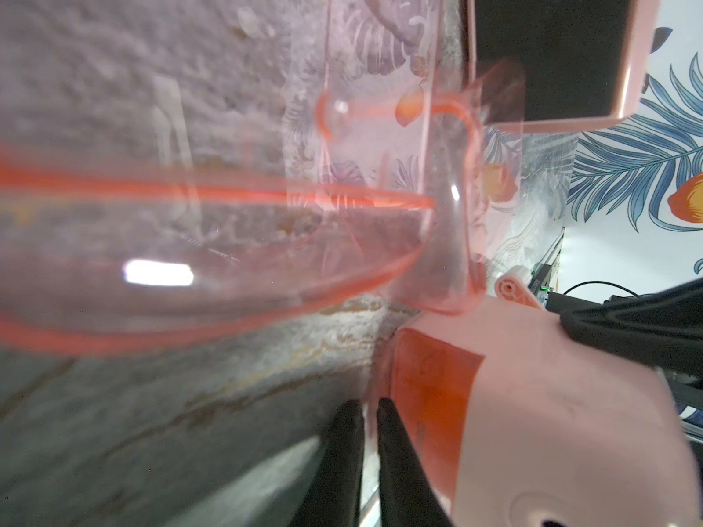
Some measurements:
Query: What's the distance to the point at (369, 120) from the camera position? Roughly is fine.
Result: 8 cm
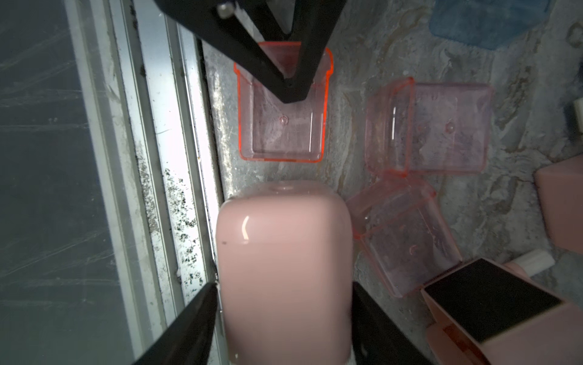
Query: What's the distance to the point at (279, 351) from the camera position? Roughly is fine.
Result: 8 cm
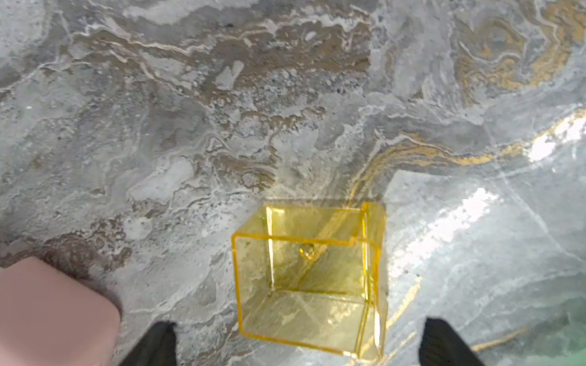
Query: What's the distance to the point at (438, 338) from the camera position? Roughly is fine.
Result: 9 cm
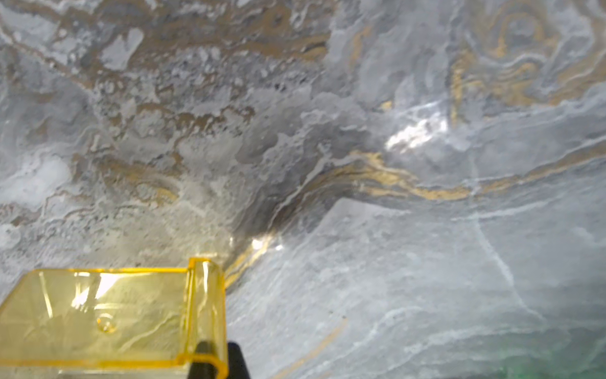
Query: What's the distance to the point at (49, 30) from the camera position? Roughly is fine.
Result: 9 cm
